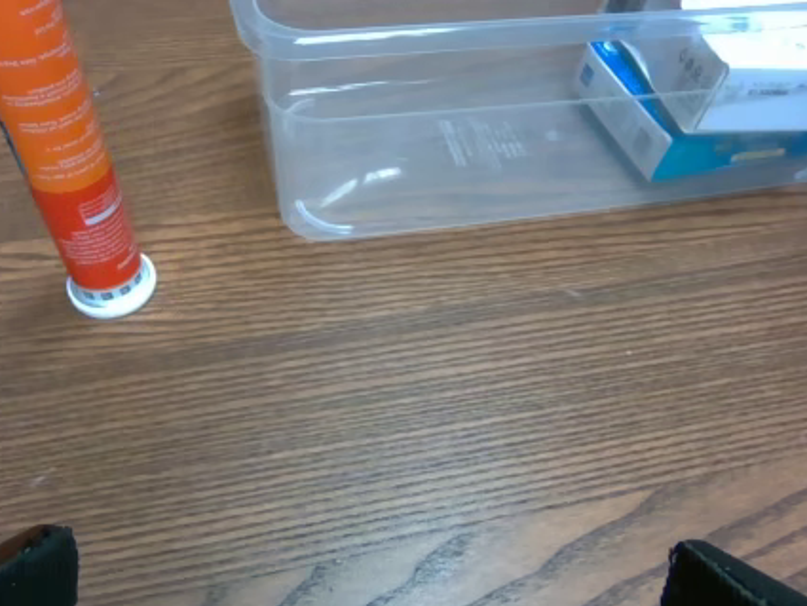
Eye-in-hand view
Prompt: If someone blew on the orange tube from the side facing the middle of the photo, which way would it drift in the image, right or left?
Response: Left

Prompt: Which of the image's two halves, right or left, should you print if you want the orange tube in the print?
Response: Left

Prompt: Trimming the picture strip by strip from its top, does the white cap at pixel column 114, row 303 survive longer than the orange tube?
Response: Yes

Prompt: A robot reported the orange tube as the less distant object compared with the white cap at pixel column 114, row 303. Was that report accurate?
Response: Yes

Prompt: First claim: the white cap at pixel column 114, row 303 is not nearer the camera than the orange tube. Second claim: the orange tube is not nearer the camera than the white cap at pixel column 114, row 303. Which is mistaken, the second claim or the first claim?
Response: The second claim

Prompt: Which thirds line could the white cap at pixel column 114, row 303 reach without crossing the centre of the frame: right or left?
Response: Left

